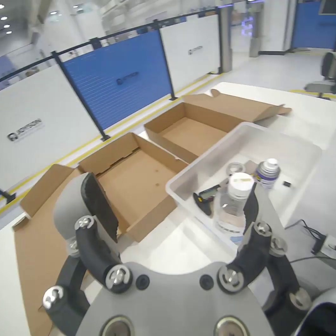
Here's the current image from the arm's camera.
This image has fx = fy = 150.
**Question:** is the spot at pixel (220, 172) behind the spray can near (267, 172) depth-wise
Answer in JSON.
**Answer:** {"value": true}

**Question:** Tell me the distance from the viewpoint to the spot at pixel (61, 15). I need it in cm. Answer in JSON.
**Answer:** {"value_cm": 199.4}

**Question:** the depth at the spot at pixel (60, 72) in cm? Answer in JSON.
**Answer:** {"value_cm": 180.9}

**Question:** Hey, which is nearer the camera, the spot at pixel (10, 215) or the spot at pixel (318, 67)? Answer in JSON.
**Answer:** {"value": "spot at pixel (10, 215)"}

**Question:** If I'm looking through this camera, how far away is the spot at pixel (212, 173) in cm? Answer in JSON.
**Answer:** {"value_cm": 42.2}

